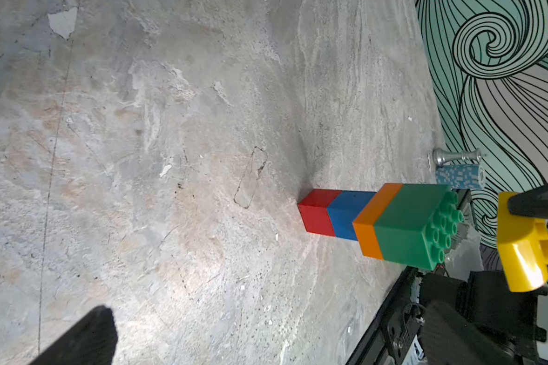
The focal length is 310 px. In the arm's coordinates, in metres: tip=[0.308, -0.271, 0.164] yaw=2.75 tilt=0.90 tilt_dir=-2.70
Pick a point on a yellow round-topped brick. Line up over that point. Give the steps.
Yellow round-topped brick: pixel (519, 253)
Where the gripper would land: (118, 243)
Error right in the image: about 0.177 m
Error up in the image: about -0.001 m
Image right, in the arm's axes = (cos(yaw), sin(yaw)) = (cos(2.75), sin(2.75)) = (-0.924, 0.382)
Image up, in the arm's axes = (-sin(yaw), cos(yaw)) = (-0.382, -0.924)
Move = error right * image right + error up * image up = 0.177 * (-0.924, 0.382) + (-0.001) * (-0.382, -0.924) = (-0.163, 0.069) m
New position = tip + move = (0.308, -0.271) + (-0.163, 0.069) = (0.145, -0.202) m
Length of the move = sqrt((-0.163)^2 + 0.069^2) = 0.177 m
Lined up before moving (within 0.02 m)? 0.177 >= 0.02, so no
